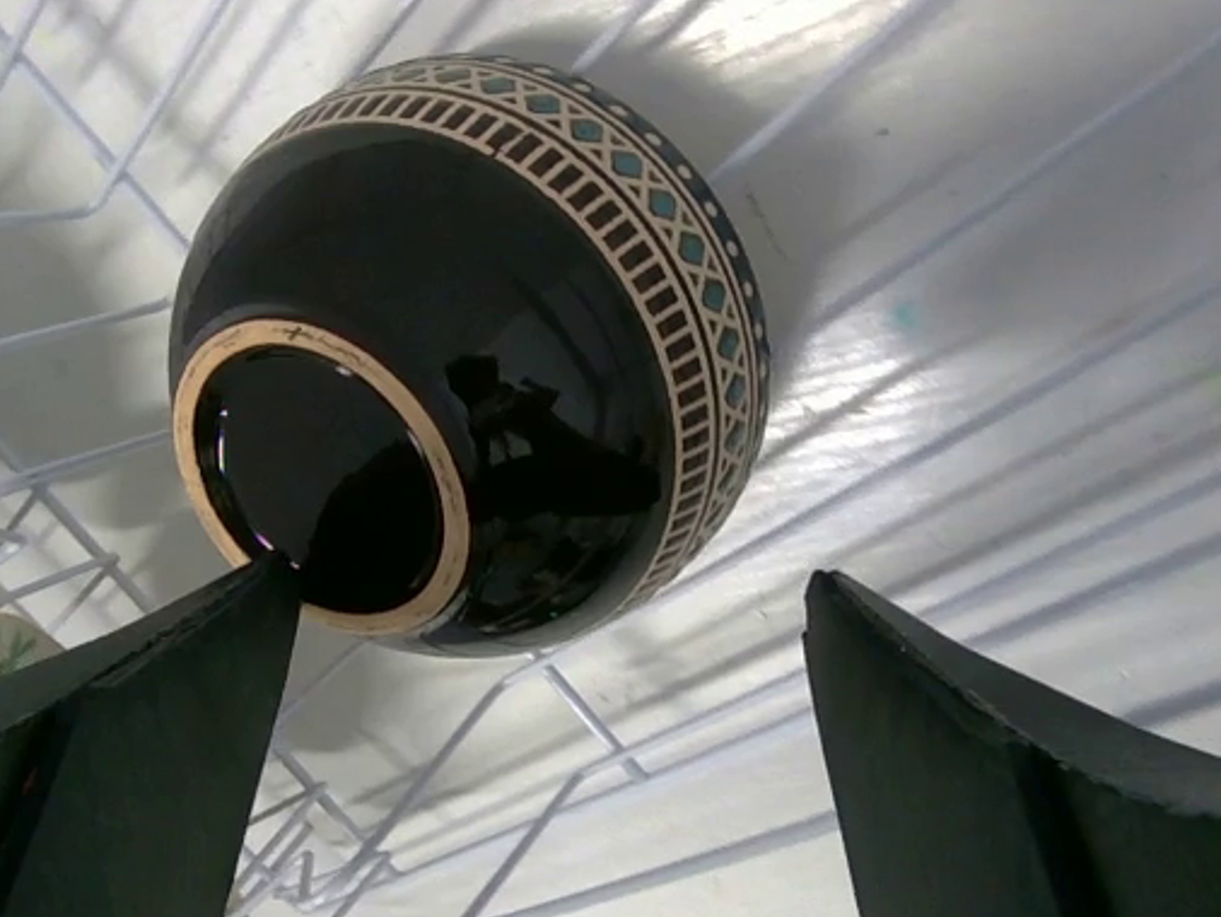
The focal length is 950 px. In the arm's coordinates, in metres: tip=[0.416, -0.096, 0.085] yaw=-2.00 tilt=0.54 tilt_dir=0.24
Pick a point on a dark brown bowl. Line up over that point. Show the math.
Dark brown bowl: pixel (474, 372)
Where the gripper would land: (550, 586)
Error right in the image ≈ -0.007 m
Error up in the image ≈ 0.039 m
Image right, in the arm's axes = (cos(yaw), sin(yaw)) = (cos(-2.00), sin(-2.00)) = (-0.416, -0.909)
Image up, in the arm's axes = (-sin(yaw), cos(yaw)) = (0.909, -0.416)
Move = error right · image right + error up · image up = -0.007 · (-0.416, -0.909) + 0.039 · (0.909, -0.416) = (0.038, -0.010) m
Goal = tip + move = (0.416, -0.096) + (0.038, -0.010) = (0.454, -0.106) m
Length of the move = √(0.038² + (-0.010)²) = 0.039 m
Already lined up (within 0.02 m)? 0.039 ≥ 0.02, so no
